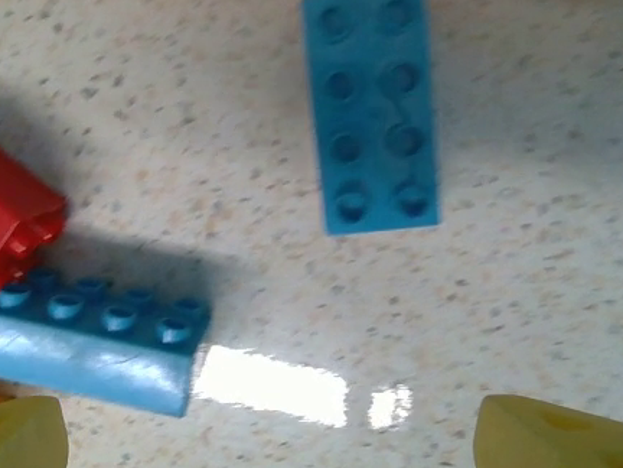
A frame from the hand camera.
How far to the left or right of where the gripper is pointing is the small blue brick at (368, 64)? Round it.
Approximately 1 inch right.
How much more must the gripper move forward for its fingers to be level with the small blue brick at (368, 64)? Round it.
Roughly 3 inches.
